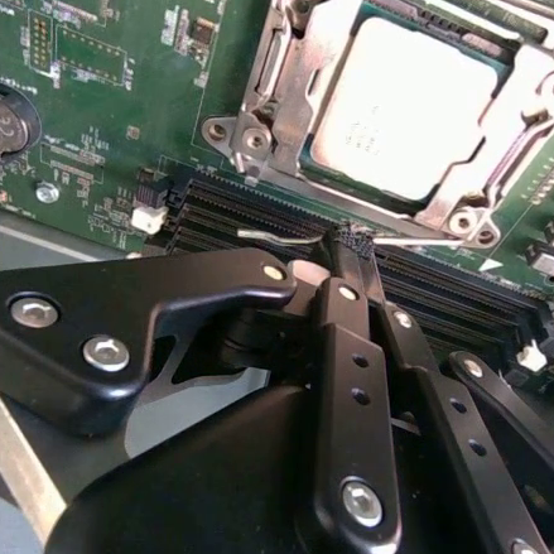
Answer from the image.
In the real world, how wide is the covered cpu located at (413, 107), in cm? I'd say 4.3 centimetres.
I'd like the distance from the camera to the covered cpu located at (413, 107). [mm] That's 134 millimetres.
